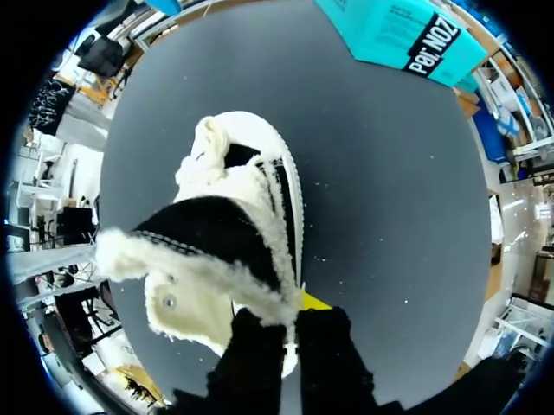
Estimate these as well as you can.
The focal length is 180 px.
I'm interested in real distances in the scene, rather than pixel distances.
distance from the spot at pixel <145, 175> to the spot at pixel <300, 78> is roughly 9.5 in
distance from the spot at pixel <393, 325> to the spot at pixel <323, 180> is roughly 7.6 in
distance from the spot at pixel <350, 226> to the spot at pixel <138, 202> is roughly 10.5 in
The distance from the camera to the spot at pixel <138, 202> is 7.2 in.
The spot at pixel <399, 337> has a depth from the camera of 6.6 in.
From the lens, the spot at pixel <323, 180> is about 6.8 in away.
